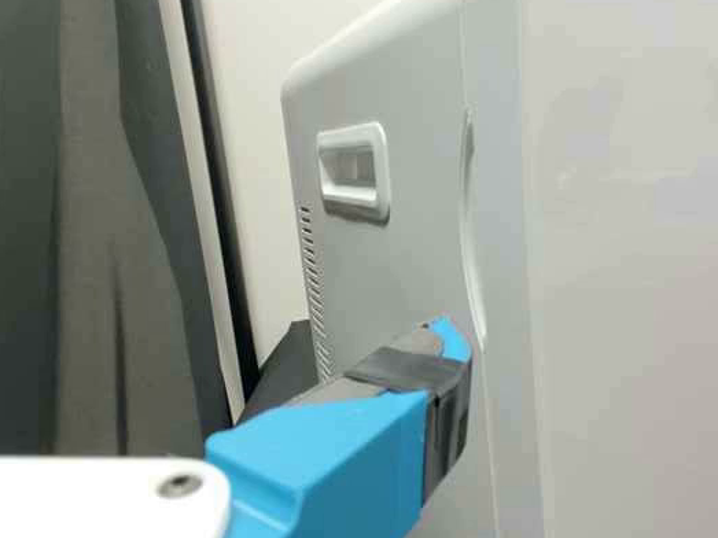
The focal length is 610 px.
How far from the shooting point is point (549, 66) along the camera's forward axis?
219 mm

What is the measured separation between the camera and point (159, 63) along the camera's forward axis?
5.365ft

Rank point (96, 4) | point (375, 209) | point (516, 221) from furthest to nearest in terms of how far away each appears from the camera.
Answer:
point (96, 4)
point (375, 209)
point (516, 221)

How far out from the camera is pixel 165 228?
5.674ft

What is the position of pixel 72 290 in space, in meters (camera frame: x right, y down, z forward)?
(-0.778, 0.058, 1.680)

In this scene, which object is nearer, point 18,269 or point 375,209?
point 375,209

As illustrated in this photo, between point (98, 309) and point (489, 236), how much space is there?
1661 mm

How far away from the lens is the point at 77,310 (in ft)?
5.566

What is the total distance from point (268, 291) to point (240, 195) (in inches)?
11.31

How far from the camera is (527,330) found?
23.5cm

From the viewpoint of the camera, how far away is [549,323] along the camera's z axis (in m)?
0.231

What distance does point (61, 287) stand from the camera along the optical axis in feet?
5.501

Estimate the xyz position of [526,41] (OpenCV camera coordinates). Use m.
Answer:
(0.061, -0.082, 0.223)

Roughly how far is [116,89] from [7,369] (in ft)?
2.525

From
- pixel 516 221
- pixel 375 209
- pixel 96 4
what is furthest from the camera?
pixel 96 4

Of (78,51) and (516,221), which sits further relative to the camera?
(78,51)

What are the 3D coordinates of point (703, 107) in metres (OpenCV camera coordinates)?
(0.130, -0.061, 0.234)

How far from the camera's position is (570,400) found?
23.6 cm

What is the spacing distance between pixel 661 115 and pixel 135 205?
164.1cm

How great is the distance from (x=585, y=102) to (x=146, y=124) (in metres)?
1.604

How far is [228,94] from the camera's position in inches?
65.92

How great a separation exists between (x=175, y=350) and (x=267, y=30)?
3.055ft

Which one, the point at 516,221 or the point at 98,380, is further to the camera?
the point at 98,380
